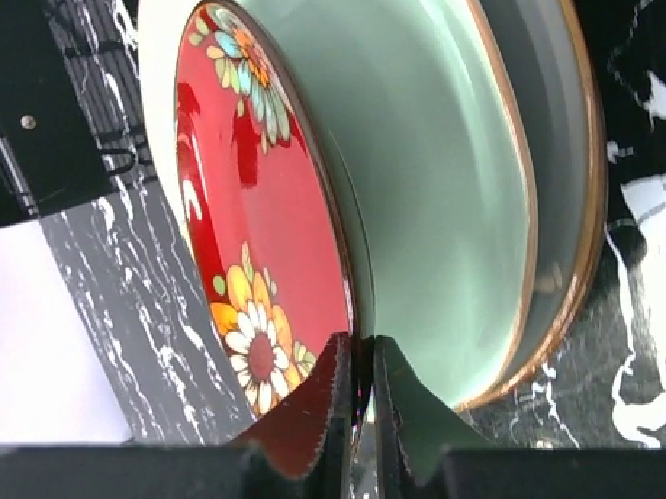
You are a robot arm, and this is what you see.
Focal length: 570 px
- the spot at pixel (369, 467) range from camera: 0.33 metres.
- which nearer the spot at pixel (232, 257) or the spot at pixel (388, 118): The spot at pixel (388, 118).
- the spot at pixel (142, 231) farther than the spot at pixel (411, 267) by: 0.28 metres.
- direct distance the spot at pixel (388, 118)–the spot at pixel (142, 231): 0.33 metres.
